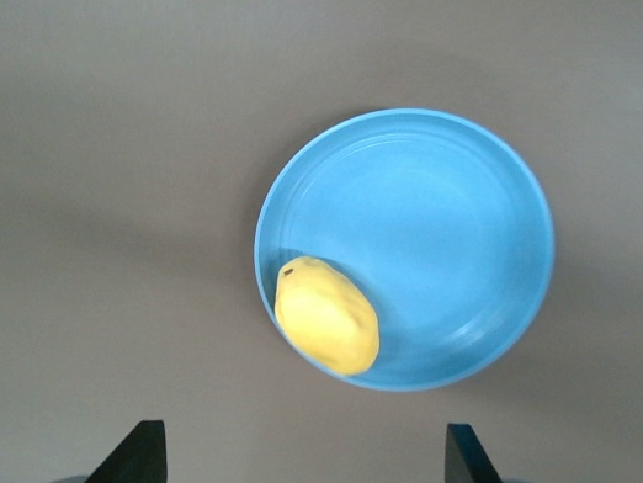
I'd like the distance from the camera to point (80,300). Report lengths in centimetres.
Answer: 37.0 centimeters
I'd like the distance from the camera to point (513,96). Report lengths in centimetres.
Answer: 30.4 centimeters
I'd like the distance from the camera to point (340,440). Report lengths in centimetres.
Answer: 38.2 centimeters
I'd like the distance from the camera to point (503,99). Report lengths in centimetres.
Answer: 30.5 centimeters
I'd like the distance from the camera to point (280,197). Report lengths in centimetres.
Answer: 32.0 centimeters
